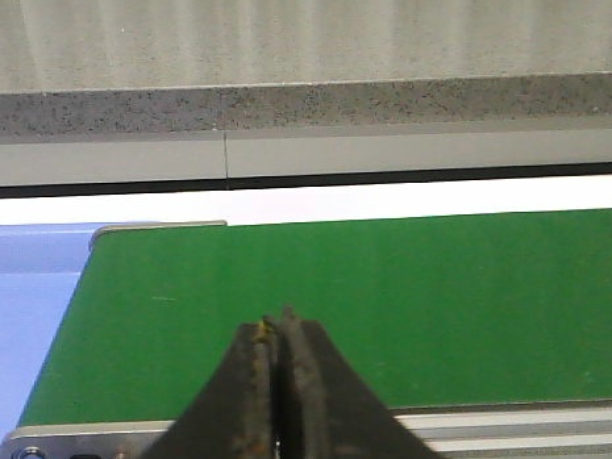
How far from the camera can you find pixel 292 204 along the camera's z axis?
0.534 metres

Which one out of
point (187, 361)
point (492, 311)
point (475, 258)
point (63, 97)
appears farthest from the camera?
point (63, 97)

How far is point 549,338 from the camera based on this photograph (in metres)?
0.289

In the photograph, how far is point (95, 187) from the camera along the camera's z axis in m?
0.570

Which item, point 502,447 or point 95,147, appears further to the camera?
point 95,147

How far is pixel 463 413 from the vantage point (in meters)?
0.256

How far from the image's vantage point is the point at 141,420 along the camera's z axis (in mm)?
249

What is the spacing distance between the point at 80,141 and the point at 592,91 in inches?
16.98

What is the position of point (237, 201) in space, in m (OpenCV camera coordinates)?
(-0.058, -0.023, 0.542)

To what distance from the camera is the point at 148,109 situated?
0.530 metres

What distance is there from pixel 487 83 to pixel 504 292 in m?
0.270

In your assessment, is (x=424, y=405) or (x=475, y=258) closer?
(x=424, y=405)

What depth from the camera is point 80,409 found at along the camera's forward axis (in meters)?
0.255

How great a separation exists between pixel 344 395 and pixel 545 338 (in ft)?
0.739

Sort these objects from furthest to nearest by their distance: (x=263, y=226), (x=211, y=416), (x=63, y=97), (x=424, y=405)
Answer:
(x=63, y=97)
(x=263, y=226)
(x=424, y=405)
(x=211, y=416)

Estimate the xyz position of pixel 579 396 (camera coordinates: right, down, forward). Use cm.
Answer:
(10.6, 6.5, 26.0)

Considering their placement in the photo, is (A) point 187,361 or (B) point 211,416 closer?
(B) point 211,416

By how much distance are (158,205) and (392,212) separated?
196mm

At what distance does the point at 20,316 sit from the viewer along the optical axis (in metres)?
0.408

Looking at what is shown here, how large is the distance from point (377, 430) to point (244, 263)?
10.55 inches

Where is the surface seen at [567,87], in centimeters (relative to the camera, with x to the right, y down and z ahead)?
(21.5, -11.7, 54.4)

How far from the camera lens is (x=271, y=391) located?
0.316 feet

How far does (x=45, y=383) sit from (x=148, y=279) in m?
0.080
